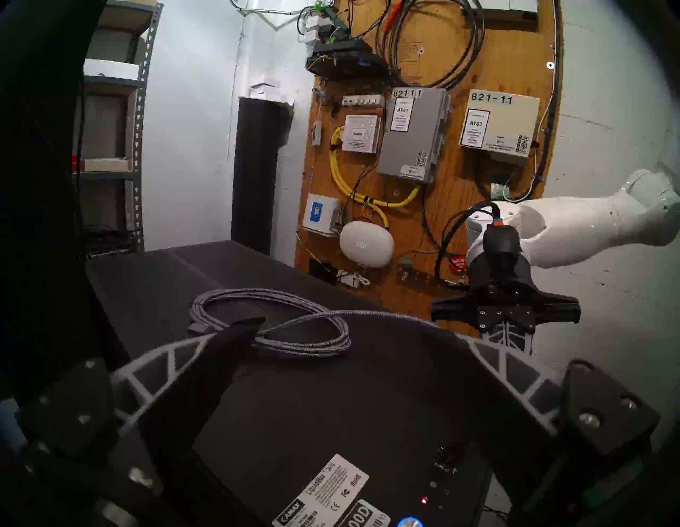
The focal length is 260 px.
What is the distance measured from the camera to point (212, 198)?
5.423 ft

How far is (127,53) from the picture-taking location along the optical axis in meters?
0.94

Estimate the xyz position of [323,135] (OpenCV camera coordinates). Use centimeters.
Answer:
(-8.1, -69.1, 138.4)

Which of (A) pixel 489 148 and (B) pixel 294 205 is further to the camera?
(B) pixel 294 205

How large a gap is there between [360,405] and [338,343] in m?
0.08

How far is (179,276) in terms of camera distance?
413 mm

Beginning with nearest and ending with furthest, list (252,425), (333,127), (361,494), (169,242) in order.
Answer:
1. (361,494)
2. (252,425)
3. (333,127)
4. (169,242)

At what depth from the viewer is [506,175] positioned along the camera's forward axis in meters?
0.94

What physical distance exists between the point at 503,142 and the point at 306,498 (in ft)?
3.54

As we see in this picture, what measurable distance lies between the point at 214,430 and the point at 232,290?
0.766ft

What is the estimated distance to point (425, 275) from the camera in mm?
1204

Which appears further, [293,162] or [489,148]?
[293,162]

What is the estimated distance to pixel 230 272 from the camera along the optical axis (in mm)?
462

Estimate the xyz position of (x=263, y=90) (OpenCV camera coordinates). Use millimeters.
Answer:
(-438, -991, 1400)

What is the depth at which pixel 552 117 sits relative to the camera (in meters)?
0.81

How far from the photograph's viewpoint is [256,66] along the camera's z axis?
1483 millimetres

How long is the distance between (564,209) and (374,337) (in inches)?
12.56

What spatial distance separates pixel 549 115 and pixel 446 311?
1.06 metres

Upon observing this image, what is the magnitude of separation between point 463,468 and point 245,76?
1.96 metres

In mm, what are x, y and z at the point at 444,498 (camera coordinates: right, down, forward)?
(76, 171, 153)

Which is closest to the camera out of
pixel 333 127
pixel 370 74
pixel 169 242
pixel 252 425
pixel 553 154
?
pixel 252 425

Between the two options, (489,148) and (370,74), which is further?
(370,74)

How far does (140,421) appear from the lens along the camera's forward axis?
51mm
